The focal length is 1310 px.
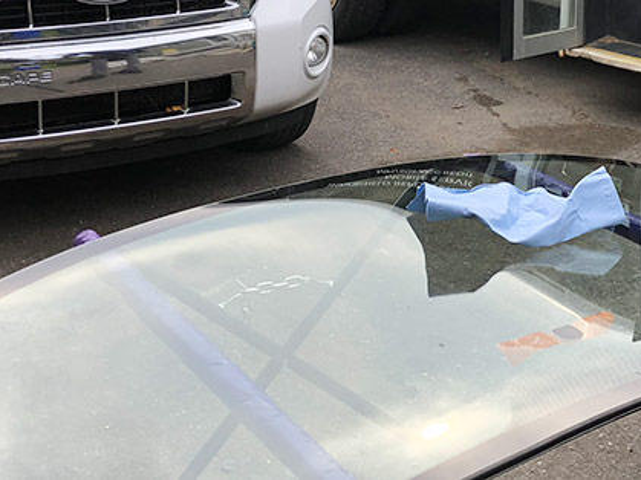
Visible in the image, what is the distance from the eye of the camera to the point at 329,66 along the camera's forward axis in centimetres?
440

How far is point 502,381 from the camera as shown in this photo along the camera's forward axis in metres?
1.44

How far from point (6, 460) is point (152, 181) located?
323 centimetres

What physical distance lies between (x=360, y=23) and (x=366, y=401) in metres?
5.55

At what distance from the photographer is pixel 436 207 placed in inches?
75.3

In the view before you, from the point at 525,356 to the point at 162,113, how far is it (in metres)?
2.68

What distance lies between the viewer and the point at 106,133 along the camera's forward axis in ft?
12.8

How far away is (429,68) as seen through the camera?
6.33 metres

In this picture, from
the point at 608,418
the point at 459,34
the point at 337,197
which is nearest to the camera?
the point at 608,418

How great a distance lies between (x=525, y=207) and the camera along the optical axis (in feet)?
6.19

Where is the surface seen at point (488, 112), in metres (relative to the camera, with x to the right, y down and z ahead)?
(0.71, -0.54, 5.50)

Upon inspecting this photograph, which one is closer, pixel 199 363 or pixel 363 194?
pixel 199 363

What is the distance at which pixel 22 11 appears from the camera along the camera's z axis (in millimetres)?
3707

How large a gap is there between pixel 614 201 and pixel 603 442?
105 cm

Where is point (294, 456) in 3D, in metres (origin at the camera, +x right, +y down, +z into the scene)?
(-0.03, 0.23, 1.41)

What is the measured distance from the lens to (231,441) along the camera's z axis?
144 cm

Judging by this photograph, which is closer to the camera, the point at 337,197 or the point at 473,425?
the point at 473,425

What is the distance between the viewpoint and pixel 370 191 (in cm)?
208

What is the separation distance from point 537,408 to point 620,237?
1.69ft

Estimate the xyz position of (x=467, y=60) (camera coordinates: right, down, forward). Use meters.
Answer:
(0.73, -0.90, 6.53)

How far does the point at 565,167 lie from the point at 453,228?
15.1 inches

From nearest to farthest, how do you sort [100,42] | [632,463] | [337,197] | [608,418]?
[608,418] → [337,197] → [632,463] → [100,42]

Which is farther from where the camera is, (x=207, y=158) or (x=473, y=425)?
(x=207, y=158)
